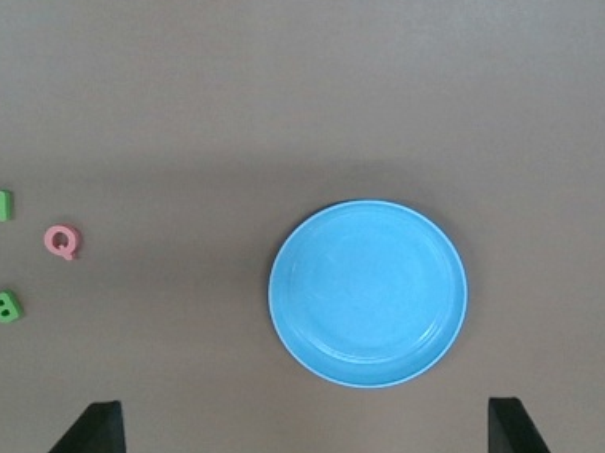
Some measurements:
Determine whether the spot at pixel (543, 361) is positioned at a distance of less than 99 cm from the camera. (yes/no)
yes
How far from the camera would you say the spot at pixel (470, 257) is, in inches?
25 in
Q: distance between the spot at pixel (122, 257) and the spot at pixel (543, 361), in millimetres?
456 mm
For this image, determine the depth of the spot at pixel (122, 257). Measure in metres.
0.66 m
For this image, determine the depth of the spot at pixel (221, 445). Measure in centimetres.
70 cm
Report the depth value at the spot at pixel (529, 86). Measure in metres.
0.58 m
